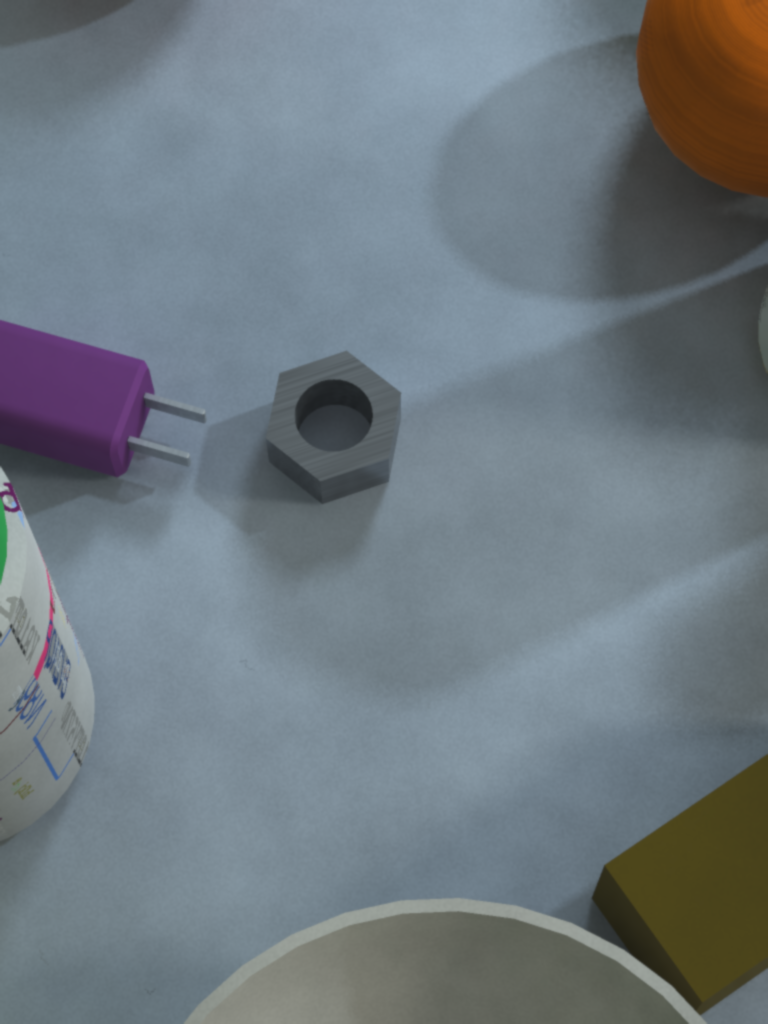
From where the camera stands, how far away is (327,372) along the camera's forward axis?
618 millimetres

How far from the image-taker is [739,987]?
0.577 m

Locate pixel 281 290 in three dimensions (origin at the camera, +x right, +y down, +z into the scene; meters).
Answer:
(-0.028, -0.060, 0.645)

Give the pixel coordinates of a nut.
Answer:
(326, 390)

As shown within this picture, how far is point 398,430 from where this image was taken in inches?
24.77

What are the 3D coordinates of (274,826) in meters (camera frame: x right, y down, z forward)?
(-0.027, 0.078, 0.594)

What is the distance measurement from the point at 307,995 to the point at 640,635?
0.426ft

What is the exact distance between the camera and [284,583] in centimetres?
61.6

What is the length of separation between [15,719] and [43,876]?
0.081m

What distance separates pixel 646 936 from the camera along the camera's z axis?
55.3cm

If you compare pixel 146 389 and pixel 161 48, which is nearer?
pixel 146 389

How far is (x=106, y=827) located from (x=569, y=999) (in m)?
0.124

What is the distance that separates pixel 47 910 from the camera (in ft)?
1.925

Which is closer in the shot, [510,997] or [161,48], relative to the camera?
[510,997]

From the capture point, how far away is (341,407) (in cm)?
63.3

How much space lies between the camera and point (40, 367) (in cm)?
61.2

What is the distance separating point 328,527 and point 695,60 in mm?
152

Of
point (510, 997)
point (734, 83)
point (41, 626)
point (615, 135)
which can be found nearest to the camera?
point (41, 626)
